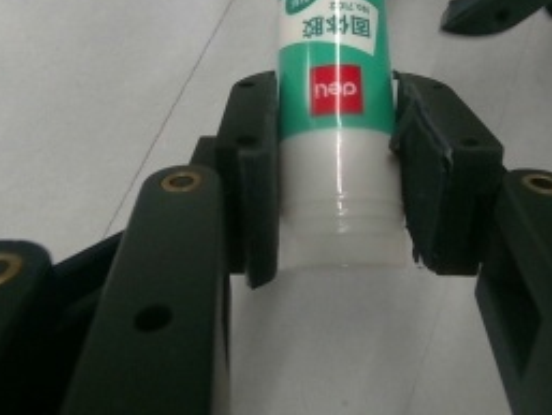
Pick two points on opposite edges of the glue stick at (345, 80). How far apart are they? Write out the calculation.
True span: about 2.1 cm
Opposite edges: (279, 84), (388, 79)
Span in pixels = sqrt((388 - 279)^2 + (84 - 79)^2) = 109 px
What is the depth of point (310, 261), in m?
0.079
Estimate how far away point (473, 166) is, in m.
0.069
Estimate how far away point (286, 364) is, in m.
0.121
